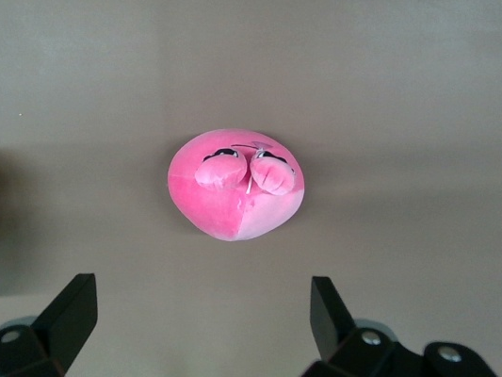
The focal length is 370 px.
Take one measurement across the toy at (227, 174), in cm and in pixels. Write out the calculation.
True size ≈ 16.1 cm
Edge pixels: (193, 140), (279, 226)
Apparent size = sqrt((279 - 193)^2 + (226 - 140)^2) = 122 px
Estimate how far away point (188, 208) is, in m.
0.476
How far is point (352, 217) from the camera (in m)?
0.587
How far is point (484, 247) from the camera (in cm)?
59.4
